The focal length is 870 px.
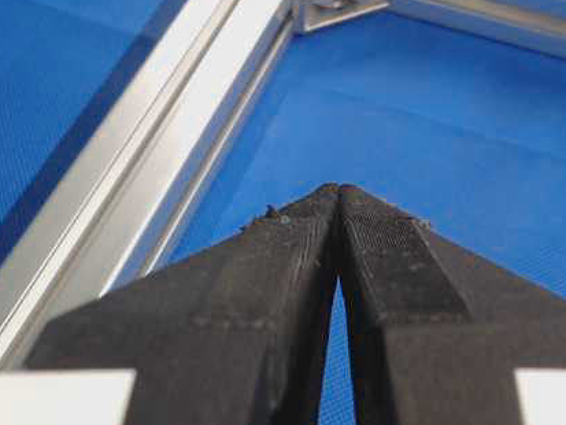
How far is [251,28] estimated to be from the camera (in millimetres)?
286

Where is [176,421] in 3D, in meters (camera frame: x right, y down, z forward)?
(-0.008, 0.015, 0.065)

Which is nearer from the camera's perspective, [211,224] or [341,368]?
[341,368]

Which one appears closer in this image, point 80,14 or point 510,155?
point 510,155

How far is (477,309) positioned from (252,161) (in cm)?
20.5

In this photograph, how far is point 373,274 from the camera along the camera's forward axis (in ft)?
0.311

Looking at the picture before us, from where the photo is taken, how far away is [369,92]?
302mm

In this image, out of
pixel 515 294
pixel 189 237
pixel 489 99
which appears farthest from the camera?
pixel 489 99

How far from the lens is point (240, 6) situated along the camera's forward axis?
11.55 inches

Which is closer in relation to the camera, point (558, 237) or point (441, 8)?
point (558, 237)

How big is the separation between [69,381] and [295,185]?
20.9cm

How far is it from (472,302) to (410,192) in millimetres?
195

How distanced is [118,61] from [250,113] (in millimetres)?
54

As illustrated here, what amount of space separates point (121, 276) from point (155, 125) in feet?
0.180

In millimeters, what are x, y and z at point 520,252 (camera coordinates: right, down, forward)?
(72, 12, 263)

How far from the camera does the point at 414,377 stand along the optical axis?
69 mm

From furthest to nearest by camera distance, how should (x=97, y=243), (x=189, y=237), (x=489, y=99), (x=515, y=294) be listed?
(x=489, y=99)
(x=189, y=237)
(x=97, y=243)
(x=515, y=294)

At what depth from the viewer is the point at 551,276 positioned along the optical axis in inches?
10.15

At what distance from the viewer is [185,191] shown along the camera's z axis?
26.2 cm

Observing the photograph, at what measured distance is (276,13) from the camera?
290 millimetres

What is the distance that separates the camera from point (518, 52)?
316 mm

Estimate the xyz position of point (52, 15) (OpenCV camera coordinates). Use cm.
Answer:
(-8.5, -7.2, 32.3)
